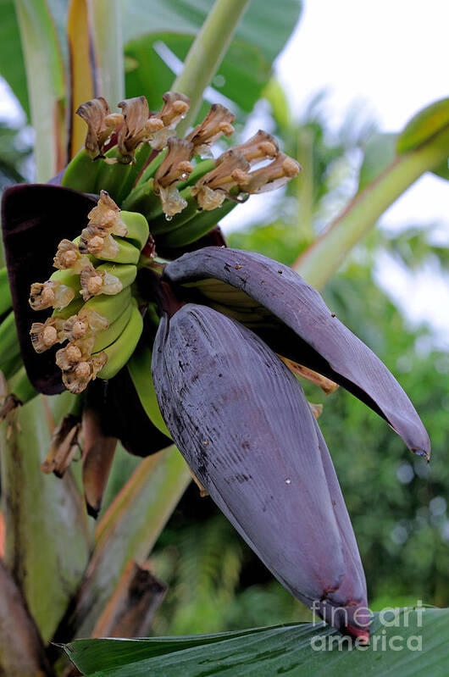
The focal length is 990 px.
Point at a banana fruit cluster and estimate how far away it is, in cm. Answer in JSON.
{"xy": [174, 164], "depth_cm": 64.3}
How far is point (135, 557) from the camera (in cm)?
86.3
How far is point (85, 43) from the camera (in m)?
0.887
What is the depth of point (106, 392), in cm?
69.4
